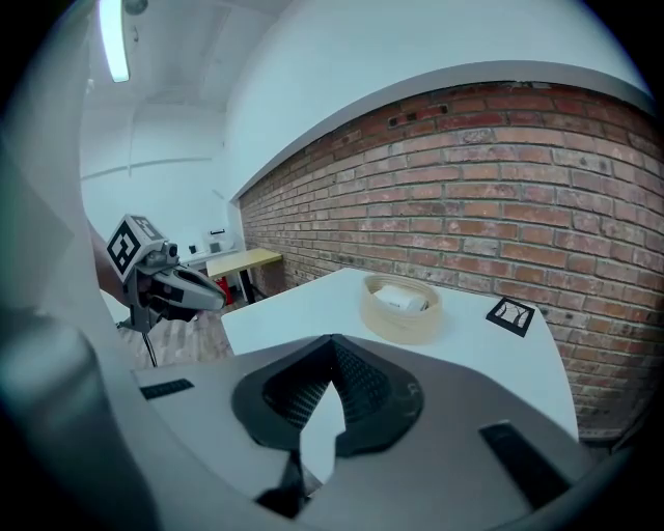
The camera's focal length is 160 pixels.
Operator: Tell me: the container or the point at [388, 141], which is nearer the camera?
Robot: container
